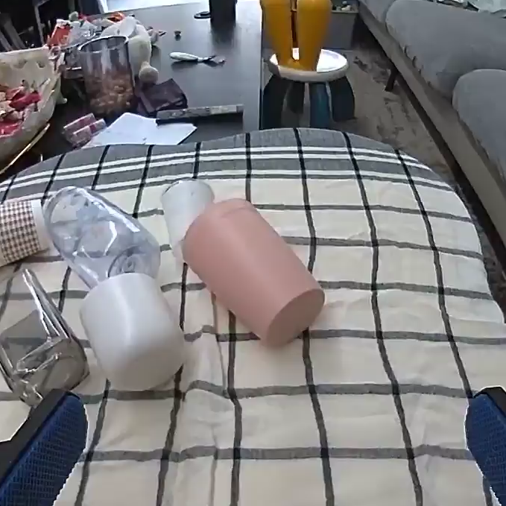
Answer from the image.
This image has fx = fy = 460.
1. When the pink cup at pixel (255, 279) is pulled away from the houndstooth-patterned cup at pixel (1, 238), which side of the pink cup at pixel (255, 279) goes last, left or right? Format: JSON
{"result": "left"}
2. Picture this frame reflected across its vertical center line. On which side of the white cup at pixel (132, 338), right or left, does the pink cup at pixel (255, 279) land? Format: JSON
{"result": "left"}
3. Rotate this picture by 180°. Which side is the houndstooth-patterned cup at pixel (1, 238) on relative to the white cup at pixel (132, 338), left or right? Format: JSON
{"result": "right"}
